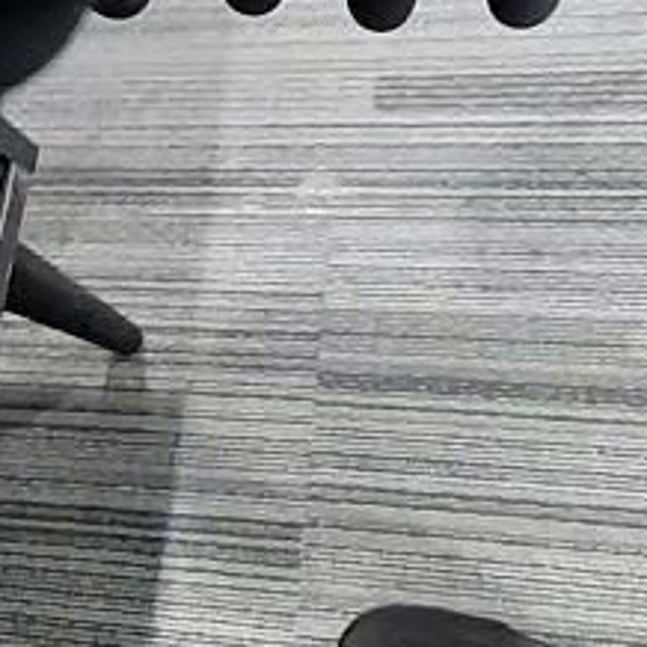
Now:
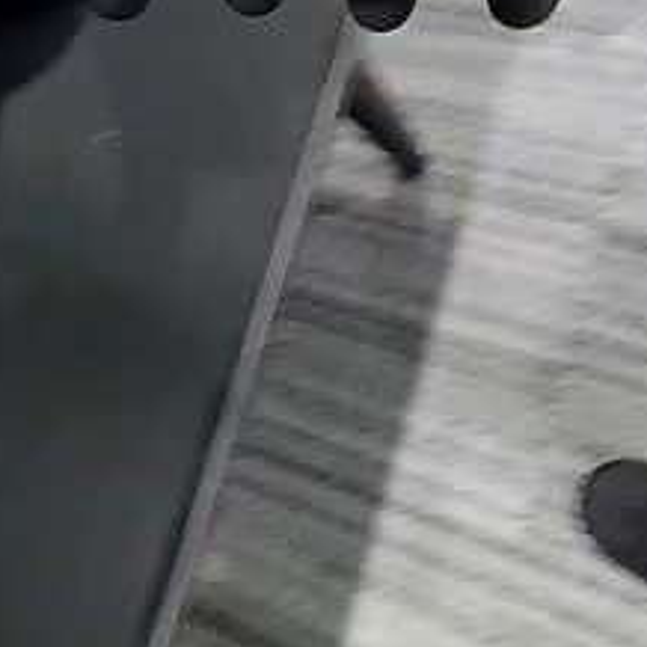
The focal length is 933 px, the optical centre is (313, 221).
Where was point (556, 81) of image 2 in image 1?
[253, 236]
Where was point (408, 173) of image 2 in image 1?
[122, 353]
